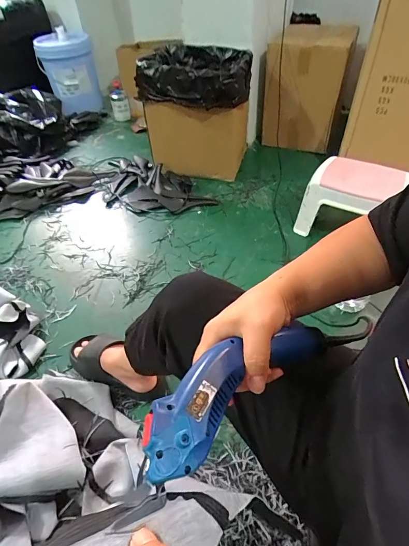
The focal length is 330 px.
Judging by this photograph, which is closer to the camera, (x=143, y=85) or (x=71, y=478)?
(x=71, y=478)

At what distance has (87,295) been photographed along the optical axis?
1020mm

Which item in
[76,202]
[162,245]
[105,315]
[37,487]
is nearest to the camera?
[37,487]

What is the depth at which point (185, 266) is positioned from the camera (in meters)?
1.100

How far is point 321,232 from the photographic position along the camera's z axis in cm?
118.6

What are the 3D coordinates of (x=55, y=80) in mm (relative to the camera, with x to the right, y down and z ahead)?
(-751, -970, 1669)

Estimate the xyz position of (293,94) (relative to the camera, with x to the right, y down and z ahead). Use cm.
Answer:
(38.3, -76.5, 142.2)

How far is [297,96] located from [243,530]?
151.3cm

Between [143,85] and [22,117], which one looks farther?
[22,117]

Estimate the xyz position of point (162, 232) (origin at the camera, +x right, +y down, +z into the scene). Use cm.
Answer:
(-15.5, -14.7, 121.6)

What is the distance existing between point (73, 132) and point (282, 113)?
1046 millimetres

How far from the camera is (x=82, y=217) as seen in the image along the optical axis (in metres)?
1.292

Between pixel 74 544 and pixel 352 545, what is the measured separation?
201 mm

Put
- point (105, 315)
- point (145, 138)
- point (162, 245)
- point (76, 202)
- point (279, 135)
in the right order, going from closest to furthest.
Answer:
point (105, 315) → point (162, 245) → point (76, 202) → point (279, 135) → point (145, 138)

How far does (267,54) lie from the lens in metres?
1.391

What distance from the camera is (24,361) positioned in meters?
0.846

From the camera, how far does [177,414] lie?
244 mm

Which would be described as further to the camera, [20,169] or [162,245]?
[20,169]

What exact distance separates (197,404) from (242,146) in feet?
5.749

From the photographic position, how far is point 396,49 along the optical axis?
1.169m

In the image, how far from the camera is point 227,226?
1.224m

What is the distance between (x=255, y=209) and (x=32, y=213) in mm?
874

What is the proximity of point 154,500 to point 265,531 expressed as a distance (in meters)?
0.505
